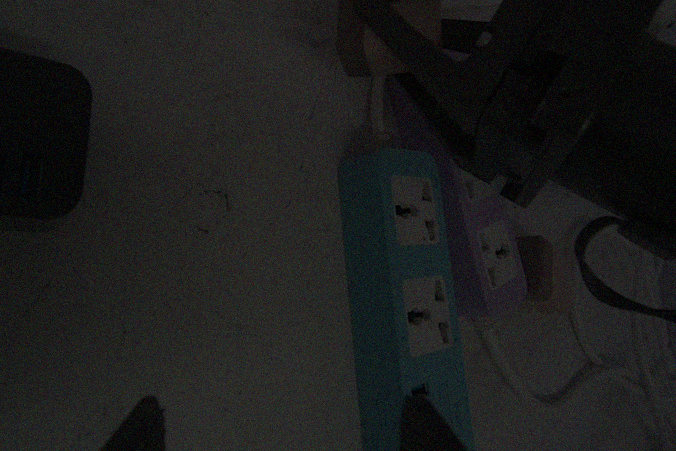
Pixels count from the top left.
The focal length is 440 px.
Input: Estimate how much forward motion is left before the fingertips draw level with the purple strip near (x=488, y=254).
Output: 6.1 inches
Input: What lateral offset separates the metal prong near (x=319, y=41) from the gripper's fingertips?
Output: 0.8 inches to the right
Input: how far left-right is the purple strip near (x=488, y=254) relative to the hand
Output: 4.8 inches to the right
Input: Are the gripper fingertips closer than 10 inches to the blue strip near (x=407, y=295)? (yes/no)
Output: Yes
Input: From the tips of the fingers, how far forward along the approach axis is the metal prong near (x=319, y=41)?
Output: 8.0 inches
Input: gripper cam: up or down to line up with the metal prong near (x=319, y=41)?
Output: Up
